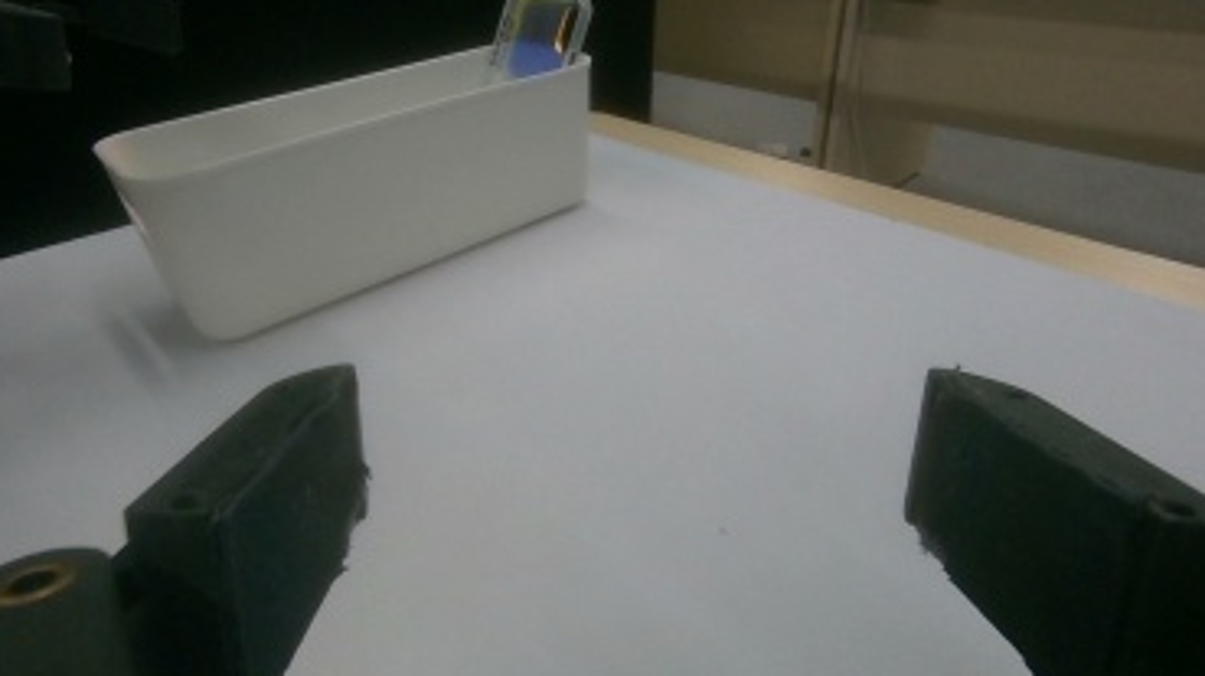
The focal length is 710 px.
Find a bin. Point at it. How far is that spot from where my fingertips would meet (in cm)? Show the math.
Where the fingertips would meet: at (626, 397), depth ≈ 11.2 cm
Bin: at (370, 174), depth ≈ 37.7 cm
Ahead = object depth - fingertip depth = 37.7 - 11.2 = 26.5 cm
Right of the fingertips ≈ -11.5 cm
Down from the fingertips ≈ -10.3 cm
Straight-line distance = sqrt(ahead^2 + right^2 + down^2) = sqrt(26.5^2 + (-11.5)^2 + (-10.3)^2) = 30.7 cm
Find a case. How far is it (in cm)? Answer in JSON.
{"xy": [540, 27], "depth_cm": 47.6}
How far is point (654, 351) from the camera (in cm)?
34.6
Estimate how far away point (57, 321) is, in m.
0.41
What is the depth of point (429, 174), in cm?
40.0
